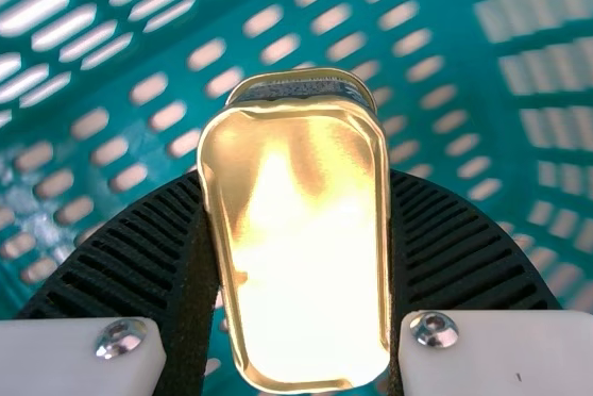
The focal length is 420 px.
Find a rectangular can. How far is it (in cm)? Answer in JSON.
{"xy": [293, 163], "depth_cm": 10.4}
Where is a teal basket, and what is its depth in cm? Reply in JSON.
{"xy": [510, 44], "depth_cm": 23.1}
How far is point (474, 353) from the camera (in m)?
0.063
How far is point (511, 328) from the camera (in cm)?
6.6
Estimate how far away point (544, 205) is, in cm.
25.2
